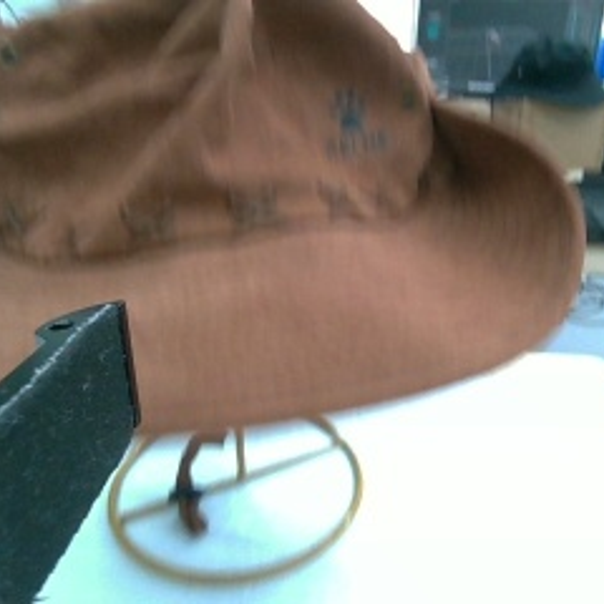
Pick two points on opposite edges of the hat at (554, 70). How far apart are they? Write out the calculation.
Real size ~ 14.8 cm
Edge pixels: (551, 100), (559, 40)
Apparent size = sqrt((559 - 551)**2 + (100 - 40)**2) = 61 px
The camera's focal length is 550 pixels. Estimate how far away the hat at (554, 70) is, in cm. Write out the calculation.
Depth = focal length * real size / apparent size = 550 * 14.8 / 61 = 133.4 cm
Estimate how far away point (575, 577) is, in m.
0.291
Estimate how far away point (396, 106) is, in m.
0.252
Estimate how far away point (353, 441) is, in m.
0.395
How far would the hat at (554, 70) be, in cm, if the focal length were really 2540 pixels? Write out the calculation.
Depth = focal length * real size / apparent size = 2540 * 14.8 / 61 = 616.3 cm
